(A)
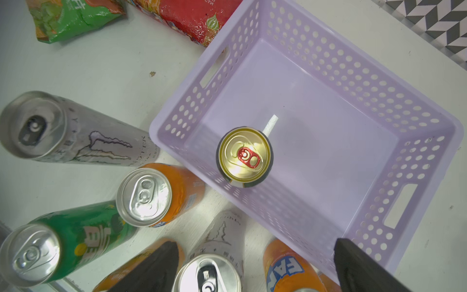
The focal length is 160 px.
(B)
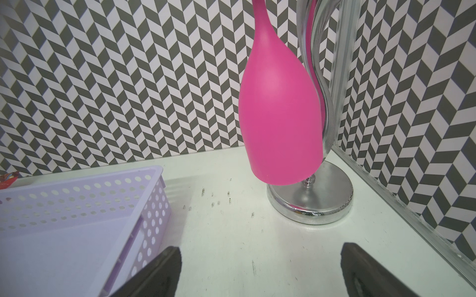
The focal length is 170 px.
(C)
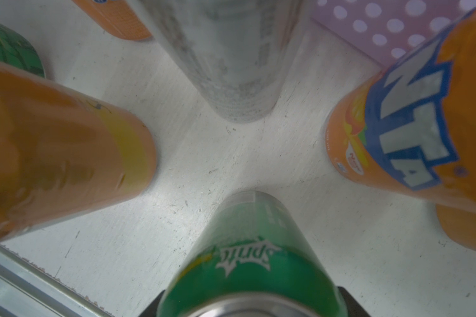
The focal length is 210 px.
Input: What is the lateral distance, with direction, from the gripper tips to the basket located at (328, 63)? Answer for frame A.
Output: right by 12.8 centimetres
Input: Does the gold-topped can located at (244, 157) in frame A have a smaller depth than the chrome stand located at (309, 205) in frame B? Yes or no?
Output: yes
